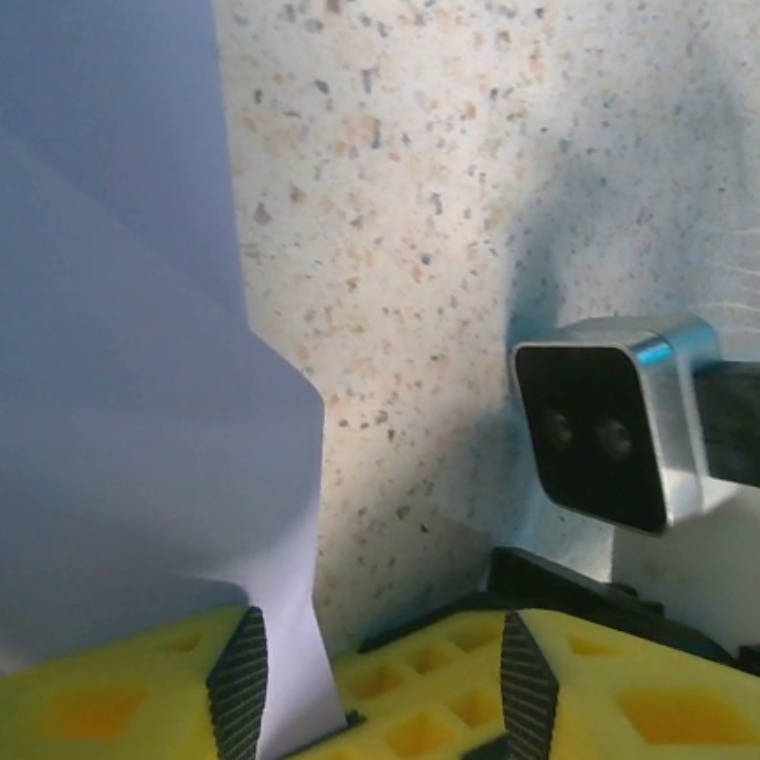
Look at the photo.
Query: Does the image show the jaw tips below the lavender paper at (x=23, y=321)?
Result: Yes.
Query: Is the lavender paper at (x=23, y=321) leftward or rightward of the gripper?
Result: Left for the lavender paper at (x=23, y=321).
